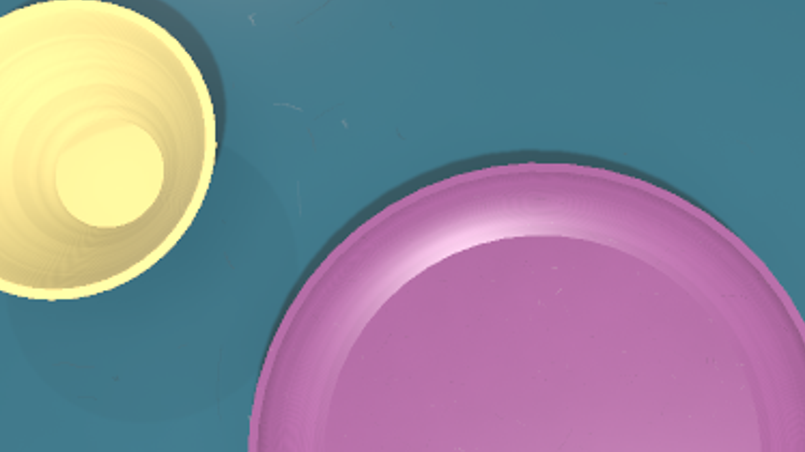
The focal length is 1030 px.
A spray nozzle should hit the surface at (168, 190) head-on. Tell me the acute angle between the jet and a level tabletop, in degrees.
39 degrees
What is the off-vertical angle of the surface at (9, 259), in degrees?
37 degrees
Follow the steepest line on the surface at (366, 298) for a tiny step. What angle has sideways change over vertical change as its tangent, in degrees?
66 degrees
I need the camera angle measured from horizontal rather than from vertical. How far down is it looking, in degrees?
76 degrees
